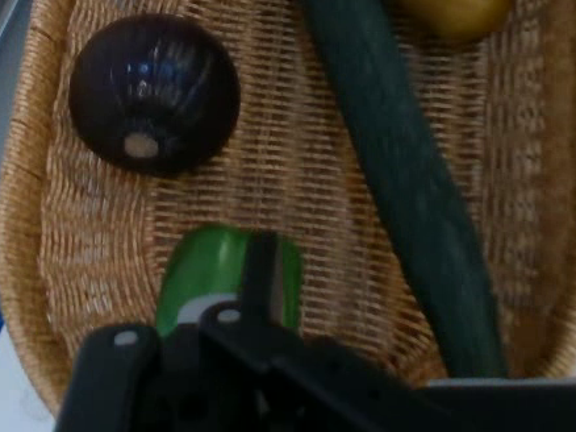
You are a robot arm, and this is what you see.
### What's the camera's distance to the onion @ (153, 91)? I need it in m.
Roughly 0.356 m from the viewpoint.

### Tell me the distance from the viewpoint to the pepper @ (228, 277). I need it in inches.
About 13.2 in from the camera.

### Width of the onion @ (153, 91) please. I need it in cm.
I'd say 7.7 cm.

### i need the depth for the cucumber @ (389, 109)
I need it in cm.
Depth: 35.7 cm.

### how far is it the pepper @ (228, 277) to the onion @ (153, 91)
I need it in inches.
About 3.5 in.

